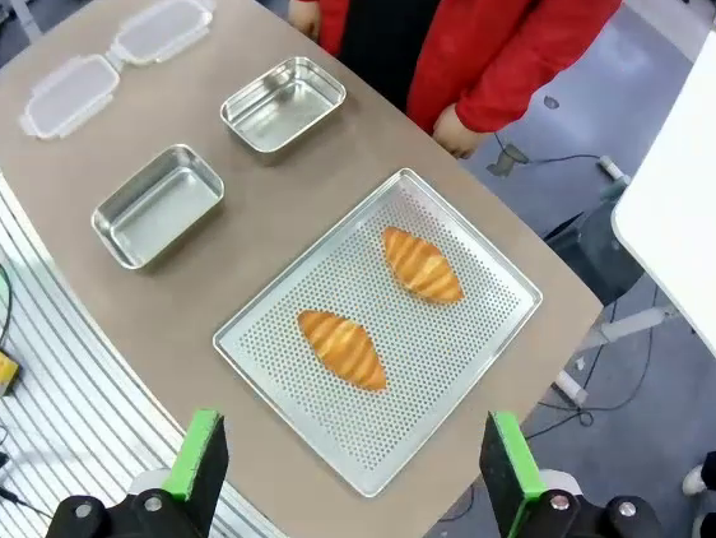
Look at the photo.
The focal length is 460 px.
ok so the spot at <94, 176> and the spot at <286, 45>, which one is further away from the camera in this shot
spot at <286, 45>
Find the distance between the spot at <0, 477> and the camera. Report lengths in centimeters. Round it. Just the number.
60
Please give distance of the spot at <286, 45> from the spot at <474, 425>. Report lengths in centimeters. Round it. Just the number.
73
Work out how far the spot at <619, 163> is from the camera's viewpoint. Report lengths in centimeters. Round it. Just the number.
195
